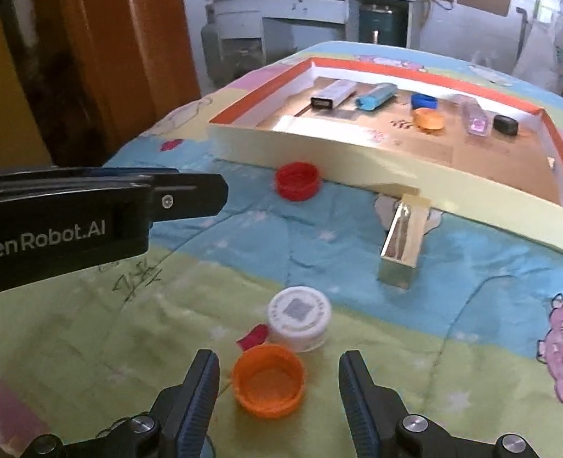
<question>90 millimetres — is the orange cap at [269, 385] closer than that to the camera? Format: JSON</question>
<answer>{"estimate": false}</answer>
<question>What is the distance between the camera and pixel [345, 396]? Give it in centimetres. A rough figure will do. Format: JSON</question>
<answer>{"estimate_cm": 10}</answer>
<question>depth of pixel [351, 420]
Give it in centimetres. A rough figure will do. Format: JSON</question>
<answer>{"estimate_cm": 9}</answer>
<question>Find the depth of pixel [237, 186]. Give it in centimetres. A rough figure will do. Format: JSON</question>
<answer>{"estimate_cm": 24}</answer>
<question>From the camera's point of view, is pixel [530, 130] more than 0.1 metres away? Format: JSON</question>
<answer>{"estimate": true}</answer>
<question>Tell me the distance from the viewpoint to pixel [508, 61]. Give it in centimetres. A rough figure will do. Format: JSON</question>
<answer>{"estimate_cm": 148}</answer>
